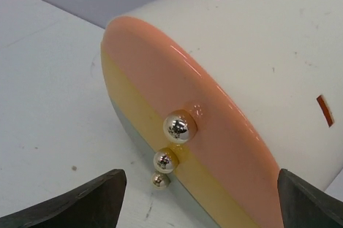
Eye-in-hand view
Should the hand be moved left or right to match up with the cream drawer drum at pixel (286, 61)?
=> Right, that's it.
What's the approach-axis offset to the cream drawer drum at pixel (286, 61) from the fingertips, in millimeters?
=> About 81 mm along the axis.
